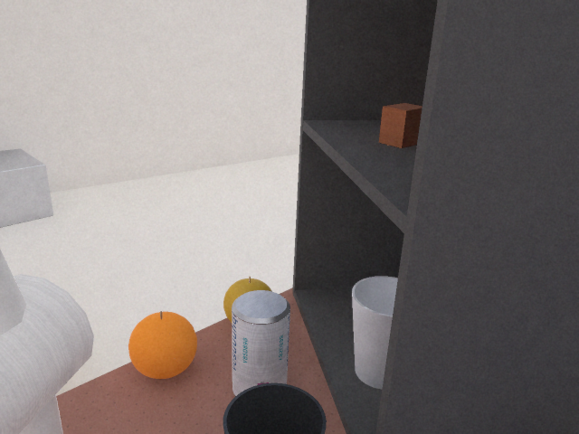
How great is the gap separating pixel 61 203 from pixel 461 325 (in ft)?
11.335

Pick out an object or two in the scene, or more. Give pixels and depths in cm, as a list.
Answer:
- block (400, 125): 55.0 cm

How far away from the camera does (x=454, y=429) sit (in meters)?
0.445

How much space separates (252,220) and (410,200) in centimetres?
292.1

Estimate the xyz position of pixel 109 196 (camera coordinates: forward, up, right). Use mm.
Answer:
(3556, 148, -1311)

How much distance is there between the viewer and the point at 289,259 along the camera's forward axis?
9.069 feet

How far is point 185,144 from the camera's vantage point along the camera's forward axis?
13.418ft

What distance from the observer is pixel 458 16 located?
0.301 meters

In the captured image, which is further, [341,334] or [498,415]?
[341,334]

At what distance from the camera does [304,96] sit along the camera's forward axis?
26.42 inches

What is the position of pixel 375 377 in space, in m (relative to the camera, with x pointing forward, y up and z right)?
(0.580, -0.190, 0.102)

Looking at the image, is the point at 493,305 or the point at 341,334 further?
the point at 341,334

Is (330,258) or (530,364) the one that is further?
(330,258)

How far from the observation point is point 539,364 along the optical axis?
0.434m

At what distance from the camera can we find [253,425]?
1.502ft

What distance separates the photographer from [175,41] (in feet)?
12.326

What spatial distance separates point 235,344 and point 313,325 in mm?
178

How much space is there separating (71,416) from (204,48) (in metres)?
3.737
